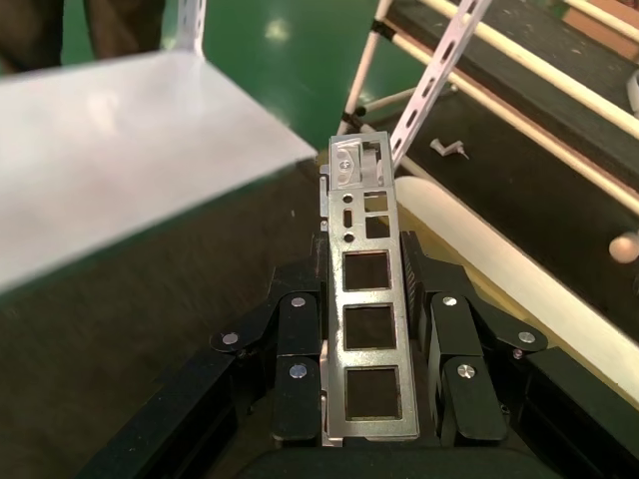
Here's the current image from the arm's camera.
greater camera distance (the point at (82, 313), the point at (15, 401)) - The point at (82, 313).
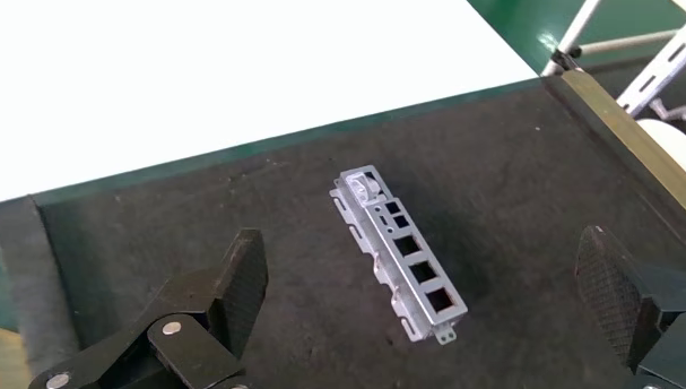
greater camera distance (the point at (476, 250), the point at (133, 156)) - The point at (133, 156).
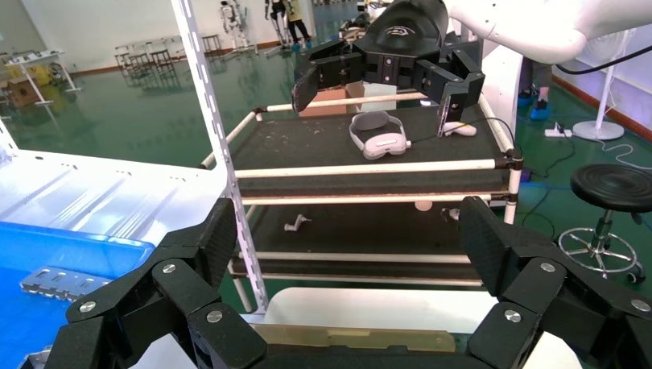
greater camera distance (the point at (272, 259), the point at (60, 80)) - The point at (60, 80).
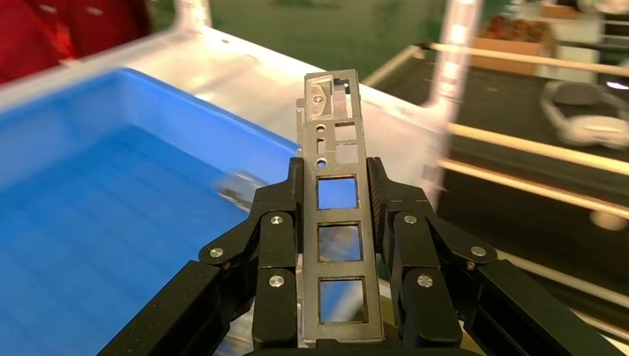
greater camera distance (the point at (518, 118), the point at (459, 33)) - The point at (518, 118).
